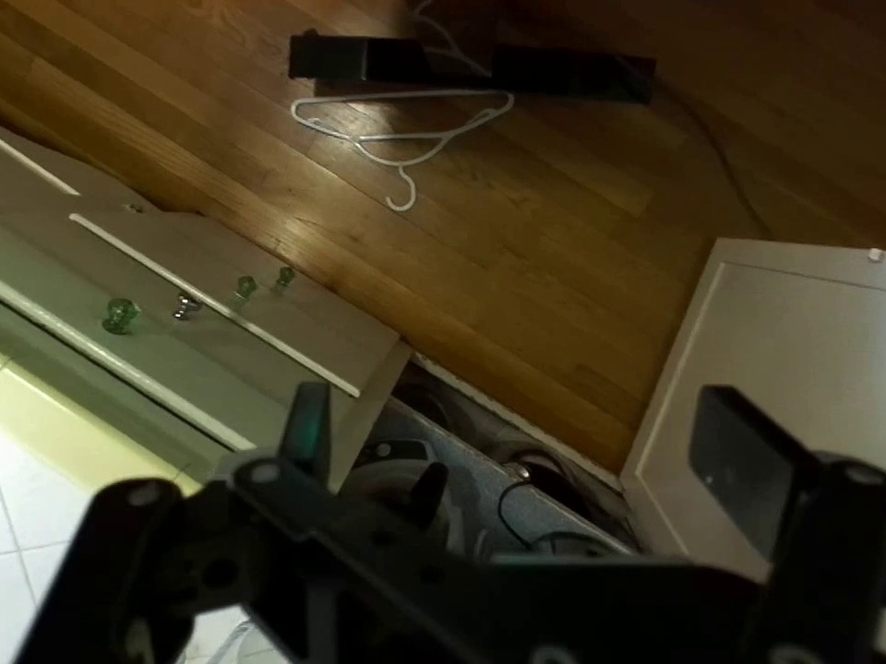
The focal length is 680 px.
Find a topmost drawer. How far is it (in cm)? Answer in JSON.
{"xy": [299, 316], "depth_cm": 104.0}
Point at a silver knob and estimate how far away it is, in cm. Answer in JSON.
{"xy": [188, 305], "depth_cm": 77.9}
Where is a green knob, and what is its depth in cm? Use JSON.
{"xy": [123, 310], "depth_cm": 64.4}
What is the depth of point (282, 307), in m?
1.031
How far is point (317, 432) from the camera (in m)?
0.133
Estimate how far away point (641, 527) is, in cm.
119.3
